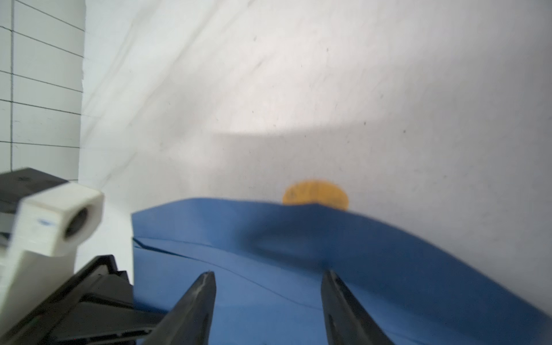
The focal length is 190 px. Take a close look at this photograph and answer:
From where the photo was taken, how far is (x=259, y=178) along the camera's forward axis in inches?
6.17

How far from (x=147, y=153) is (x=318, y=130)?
0.239 metres

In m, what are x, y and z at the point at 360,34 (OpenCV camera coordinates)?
(0.054, -0.077, 0.116)

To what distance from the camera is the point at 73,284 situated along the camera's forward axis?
0.147m

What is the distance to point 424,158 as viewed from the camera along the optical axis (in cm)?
9.9

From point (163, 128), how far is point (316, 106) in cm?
19.8

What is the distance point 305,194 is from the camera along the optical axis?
135mm

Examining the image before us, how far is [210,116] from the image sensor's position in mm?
190

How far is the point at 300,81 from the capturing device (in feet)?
0.451

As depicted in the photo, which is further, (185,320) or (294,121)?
(294,121)

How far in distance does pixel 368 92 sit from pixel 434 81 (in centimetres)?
3.0

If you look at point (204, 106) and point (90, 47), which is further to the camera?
point (90, 47)

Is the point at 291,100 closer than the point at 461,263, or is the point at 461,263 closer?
the point at 461,263

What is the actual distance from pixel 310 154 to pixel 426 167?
63 mm

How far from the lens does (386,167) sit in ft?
0.354

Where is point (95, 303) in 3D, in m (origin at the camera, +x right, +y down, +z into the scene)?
(-0.124, 0.086, 0.136)

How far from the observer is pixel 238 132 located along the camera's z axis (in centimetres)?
16.9
